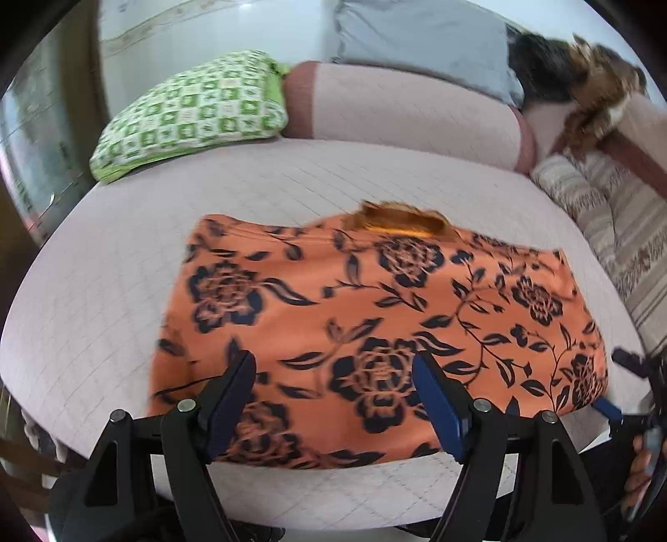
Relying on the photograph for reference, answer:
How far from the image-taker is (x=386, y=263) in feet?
0.810

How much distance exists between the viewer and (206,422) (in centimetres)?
6.5

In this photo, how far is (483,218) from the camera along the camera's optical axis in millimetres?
372

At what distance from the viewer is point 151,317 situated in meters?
0.222

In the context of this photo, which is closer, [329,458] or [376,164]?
[329,458]

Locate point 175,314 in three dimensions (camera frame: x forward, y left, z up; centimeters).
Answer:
(19.1, 13.4, -2.4)

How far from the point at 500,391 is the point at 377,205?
0.249 m

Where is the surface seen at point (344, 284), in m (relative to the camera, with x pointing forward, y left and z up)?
(0.229, -0.012, 0.002)

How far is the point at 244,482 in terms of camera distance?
0.140m

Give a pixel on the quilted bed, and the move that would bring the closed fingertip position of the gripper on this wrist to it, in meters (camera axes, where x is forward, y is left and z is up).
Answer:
[124, 259], offset (0.151, 0.299, 0.073)

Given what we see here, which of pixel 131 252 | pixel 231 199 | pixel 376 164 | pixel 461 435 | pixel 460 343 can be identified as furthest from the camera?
pixel 376 164

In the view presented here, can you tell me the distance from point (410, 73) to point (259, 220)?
23.96 inches

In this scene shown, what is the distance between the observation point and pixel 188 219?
338 mm

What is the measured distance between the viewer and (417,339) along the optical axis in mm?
199

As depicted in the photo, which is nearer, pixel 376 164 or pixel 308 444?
pixel 308 444

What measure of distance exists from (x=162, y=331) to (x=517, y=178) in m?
0.833

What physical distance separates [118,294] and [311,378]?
0.267 m

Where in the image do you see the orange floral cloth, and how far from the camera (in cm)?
[375, 316], 21.2 cm

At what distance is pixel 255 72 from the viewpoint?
1.457 feet
